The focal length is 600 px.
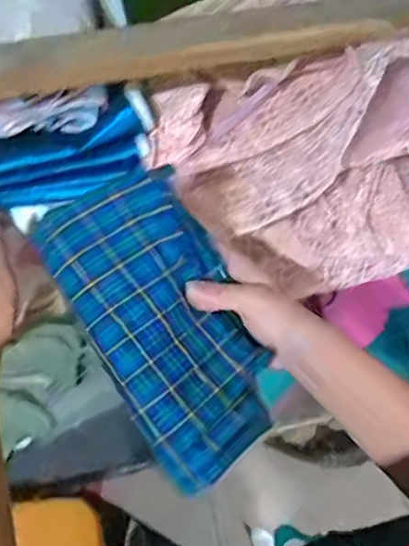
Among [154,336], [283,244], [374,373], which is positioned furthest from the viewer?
[283,244]

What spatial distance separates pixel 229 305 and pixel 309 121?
0.657ft

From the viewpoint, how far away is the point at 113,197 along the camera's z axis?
379 millimetres

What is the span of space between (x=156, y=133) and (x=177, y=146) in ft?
0.07

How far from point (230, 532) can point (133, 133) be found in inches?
40.28

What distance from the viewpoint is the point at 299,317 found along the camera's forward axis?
41.6cm

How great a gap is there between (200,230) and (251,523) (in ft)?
3.50

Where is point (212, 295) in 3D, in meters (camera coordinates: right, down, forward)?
(0.005, 0.015, 0.404)

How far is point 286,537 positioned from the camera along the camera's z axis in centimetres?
129.2

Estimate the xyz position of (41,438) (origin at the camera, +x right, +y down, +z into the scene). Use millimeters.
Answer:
(-197, 197, 740)

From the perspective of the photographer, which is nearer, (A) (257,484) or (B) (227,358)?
(B) (227,358)

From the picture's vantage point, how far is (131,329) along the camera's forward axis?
1.225 feet

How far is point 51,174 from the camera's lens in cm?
49.3

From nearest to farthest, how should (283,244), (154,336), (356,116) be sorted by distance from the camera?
(154,336) → (356,116) → (283,244)

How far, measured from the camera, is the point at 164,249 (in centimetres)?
39.4

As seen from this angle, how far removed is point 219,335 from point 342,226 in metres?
0.20

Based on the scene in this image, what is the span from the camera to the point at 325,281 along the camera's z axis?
56.2 cm

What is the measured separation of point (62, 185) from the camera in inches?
19.61

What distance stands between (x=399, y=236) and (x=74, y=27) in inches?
13.25

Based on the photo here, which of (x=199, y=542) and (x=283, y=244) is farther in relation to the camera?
(x=199, y=542)

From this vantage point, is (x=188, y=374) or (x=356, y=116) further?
(x=356, y=116)

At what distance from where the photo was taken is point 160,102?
54.2 centimetres

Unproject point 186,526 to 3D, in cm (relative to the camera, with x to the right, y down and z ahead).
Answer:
(-3.7, 51.2, 126.3)
